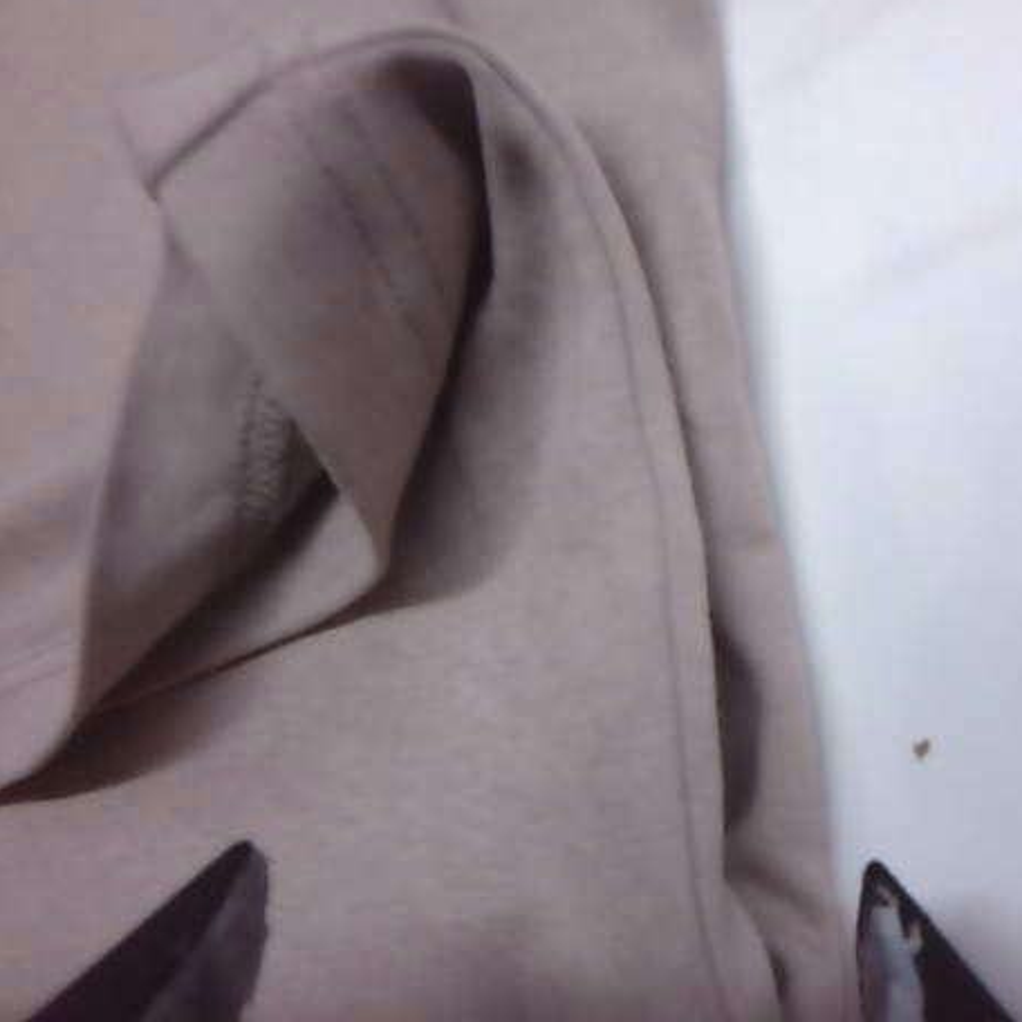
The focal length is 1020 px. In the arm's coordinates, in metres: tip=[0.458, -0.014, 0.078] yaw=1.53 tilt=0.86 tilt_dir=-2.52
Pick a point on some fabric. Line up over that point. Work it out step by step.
Fabric: at (478, 440)
Spot straight below the gripper: (734, 816)
Offset right in the image: about -0.040 m
Offset up in the image: about 0.046 m
Image right, in the arm's axes = (cos(yaw), sin(yaw)) = (cos(1.53), sin(1.53)) = (0.041, 0.999)
Image up, in the arm's axes = (-sin(yaw), cos(yaw)) = (-0.999, 0.041)
Move = offset right * image right + offset up * image up = -0.040 * (0.041, 0.999) + 0.046 * (-0.999, 0.041) = (-0.048, -0.038) m
Goal = tip + move = (0.458, -0.014) + (-0.048, -0.038) = (0.410, -0.052) m
Length of the move = sqrt((-0.048)^2 + (-0.038)^2) = 0.061 m
Lined up to begin with (within 0.02 m)? 0.061 >= 0.02, so no
